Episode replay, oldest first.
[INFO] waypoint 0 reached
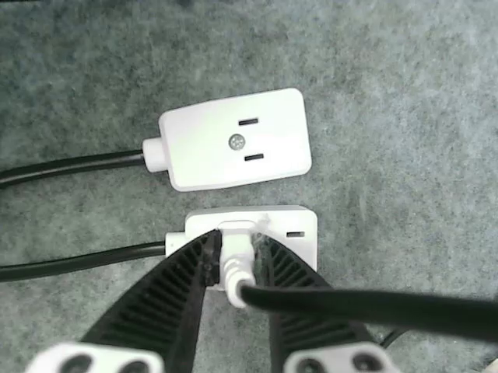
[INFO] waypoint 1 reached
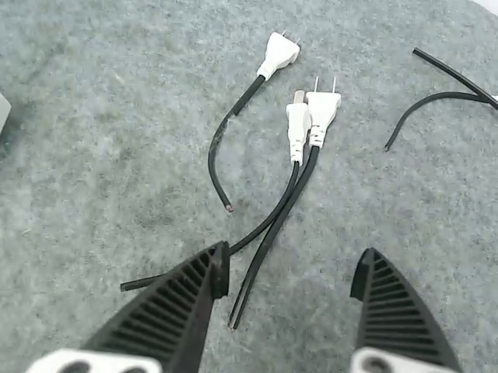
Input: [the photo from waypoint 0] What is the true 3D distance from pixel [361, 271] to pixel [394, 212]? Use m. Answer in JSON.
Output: {"value_m": 0.032}
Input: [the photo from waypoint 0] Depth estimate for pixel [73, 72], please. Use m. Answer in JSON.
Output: {"value_m": 0.138}
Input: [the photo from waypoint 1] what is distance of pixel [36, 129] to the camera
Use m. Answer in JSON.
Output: {"value_m": 0.198}
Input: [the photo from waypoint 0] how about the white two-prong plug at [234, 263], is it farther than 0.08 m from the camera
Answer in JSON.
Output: {"value": true}
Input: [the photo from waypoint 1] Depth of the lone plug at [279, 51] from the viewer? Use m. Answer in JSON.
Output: {"value_m": 0.251}
